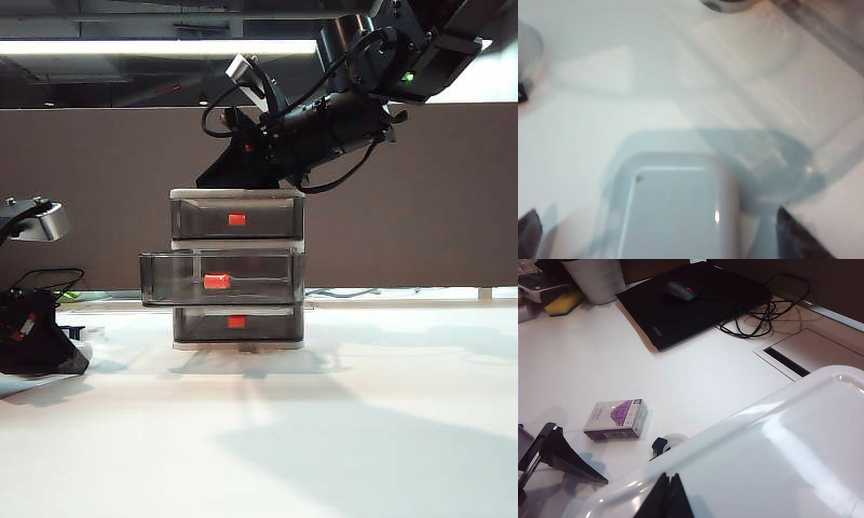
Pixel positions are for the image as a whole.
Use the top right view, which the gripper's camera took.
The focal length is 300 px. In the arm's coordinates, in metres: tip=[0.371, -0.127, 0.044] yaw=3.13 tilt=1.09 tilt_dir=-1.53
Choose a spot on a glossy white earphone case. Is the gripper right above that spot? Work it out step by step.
Glossy white earphone case: at (673, 206)
Where the gripper would land: (657, 221)
Offset right in the picture: about 0.006 m
Offset up in the picture: about 0.003 m
Picture right, in the arm's axes = (cos(yaw), sin(yaw)) = (cos(3.13), sin(3.13)) = (-1.000, 0.012)
Picture up, in the arm's axes = (-sin(yaw), cos(yaw)) = (-0.012, -1.000)
Move = offset right * picture right + offset up * picture up = 0.006 * (-1.000, 0.012) + 0.003 * (-0.012, -1.000) = (-0.006, -0.003) m
Target = tip + move = (0.371, -0.127) + (-0.006, -0.003) = (0.365, -0.130) m
Length of the move = sqrt((-0.006)^2 + (-0.003)^2) = 0.007 m
Lined up (within 0.02 m)? 0.007 < 0.02, so yes
